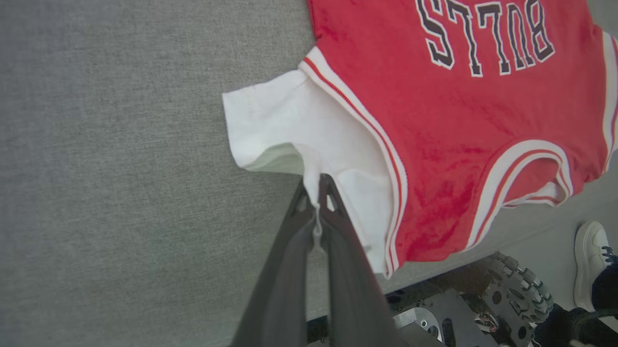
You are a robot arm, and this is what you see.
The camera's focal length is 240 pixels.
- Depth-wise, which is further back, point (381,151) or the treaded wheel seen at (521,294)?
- The treaded wheel seen at (521,294), I'd say.
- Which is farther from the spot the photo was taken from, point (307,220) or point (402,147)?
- Point (402,147), it's more distant.
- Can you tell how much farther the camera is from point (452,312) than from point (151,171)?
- It's 287 millimeters farther away.
